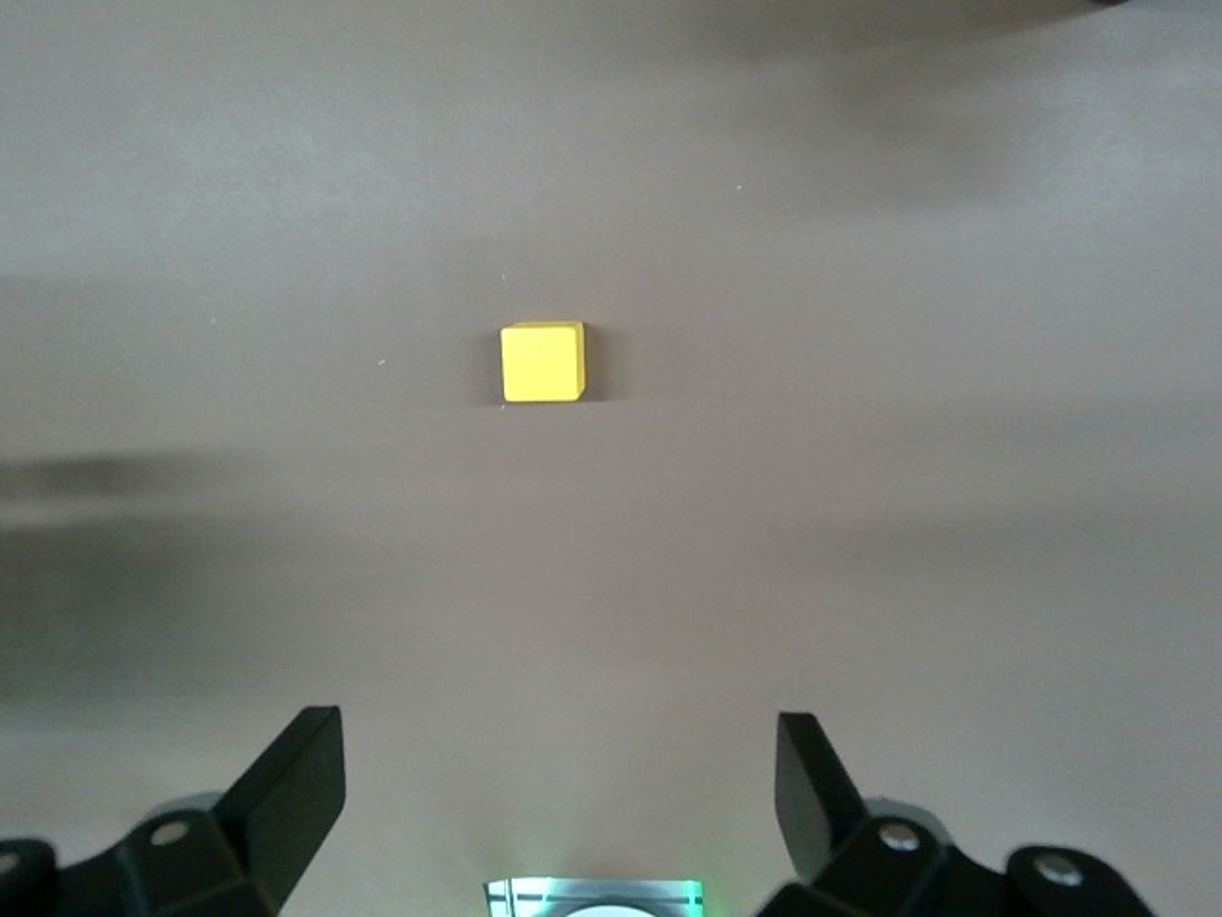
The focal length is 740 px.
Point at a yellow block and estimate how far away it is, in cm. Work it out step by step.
Location: (541, 362)
Edges: (501, 363), (587, 360)
Size in the image = sqrt((587 - 501)^2 + (363 - 360)^2) = 86 px
True size: about 5.7 cm
Distance = focal length * true size / size in the image = 740 * 5.7 / 86 = 49.0 cm
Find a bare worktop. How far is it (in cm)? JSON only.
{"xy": [915, 287], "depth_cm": 50.6}
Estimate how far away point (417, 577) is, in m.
0.59
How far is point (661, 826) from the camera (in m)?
0.64
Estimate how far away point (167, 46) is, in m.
0.50
